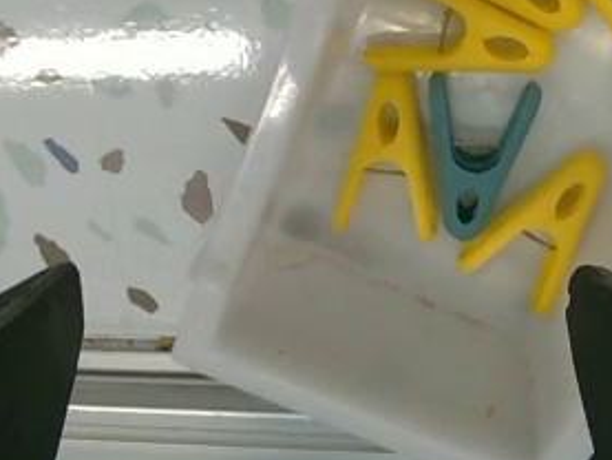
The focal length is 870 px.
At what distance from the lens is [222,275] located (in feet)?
0.789

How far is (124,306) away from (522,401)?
0.519 feet

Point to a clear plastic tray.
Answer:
[339,348]

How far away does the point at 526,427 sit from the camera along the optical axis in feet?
0.882

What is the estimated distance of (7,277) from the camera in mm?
352

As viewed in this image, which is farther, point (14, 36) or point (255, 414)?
point (255, 414)

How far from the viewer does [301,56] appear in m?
0.209

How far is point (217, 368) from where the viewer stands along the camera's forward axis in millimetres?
253

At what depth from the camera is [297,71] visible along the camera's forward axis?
0.693 feet

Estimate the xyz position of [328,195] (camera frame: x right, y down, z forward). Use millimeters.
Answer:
(8, -12, 310)

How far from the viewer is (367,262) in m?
0.317

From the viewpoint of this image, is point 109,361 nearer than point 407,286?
No

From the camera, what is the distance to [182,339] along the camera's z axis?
25.2 centimetres

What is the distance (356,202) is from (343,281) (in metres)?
0.028

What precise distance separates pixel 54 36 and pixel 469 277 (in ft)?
0.557

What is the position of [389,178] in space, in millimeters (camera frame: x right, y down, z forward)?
(29, -18, 299)

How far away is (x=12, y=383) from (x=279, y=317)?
161 millimetres
